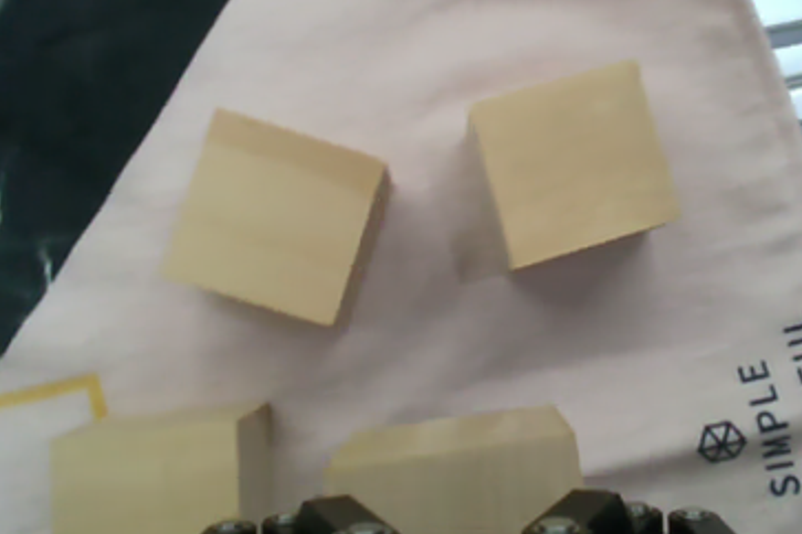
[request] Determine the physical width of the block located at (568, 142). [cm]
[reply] 5.9
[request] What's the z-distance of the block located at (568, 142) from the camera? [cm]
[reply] 33.8
